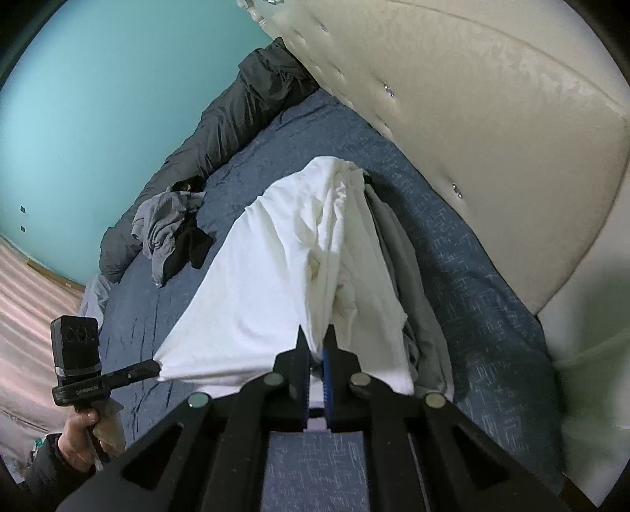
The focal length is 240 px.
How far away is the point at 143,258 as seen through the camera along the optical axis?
1019mm

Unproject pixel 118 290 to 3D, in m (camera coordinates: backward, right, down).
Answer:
(-1.155, -1.253, 0.122)

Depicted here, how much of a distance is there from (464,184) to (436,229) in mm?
70

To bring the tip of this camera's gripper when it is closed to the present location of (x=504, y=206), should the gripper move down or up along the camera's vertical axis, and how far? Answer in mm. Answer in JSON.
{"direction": "up", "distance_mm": 83}

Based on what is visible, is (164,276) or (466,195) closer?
(466,195)

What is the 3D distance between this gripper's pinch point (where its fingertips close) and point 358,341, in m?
0.03

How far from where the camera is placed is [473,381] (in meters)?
0.17

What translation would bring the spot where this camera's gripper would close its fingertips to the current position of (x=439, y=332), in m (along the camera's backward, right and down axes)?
(-0.058, 0.105, 0.017)

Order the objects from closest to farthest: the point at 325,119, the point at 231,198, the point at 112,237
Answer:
the point at 325,119, the point at 231,198, the point at 112,237

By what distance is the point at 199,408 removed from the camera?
0.203 feet

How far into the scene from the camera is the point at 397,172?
308 mm

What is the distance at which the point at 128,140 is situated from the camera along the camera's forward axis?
838mm

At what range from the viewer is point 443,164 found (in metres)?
0.20

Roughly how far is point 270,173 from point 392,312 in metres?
0.54

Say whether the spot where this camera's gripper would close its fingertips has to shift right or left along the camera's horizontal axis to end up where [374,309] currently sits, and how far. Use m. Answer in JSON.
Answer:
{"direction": "right", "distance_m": 0.038}

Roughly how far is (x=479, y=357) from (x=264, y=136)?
85.0 cm

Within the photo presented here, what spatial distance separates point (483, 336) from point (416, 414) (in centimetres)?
16.5

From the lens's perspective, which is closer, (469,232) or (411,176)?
(469,232)

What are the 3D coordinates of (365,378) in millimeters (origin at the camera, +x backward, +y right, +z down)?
(-78, 17, 38)

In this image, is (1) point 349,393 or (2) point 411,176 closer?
(1) point 349,393

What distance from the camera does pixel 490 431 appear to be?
138 millimetres

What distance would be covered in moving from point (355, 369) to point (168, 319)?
2.293 ft

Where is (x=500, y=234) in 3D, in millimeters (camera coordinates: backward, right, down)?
(-160, 155, -31)

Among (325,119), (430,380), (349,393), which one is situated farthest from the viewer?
(325,119)

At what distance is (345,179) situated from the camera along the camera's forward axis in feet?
0.81

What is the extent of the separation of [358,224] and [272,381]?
16.0cm

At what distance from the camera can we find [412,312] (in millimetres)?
199
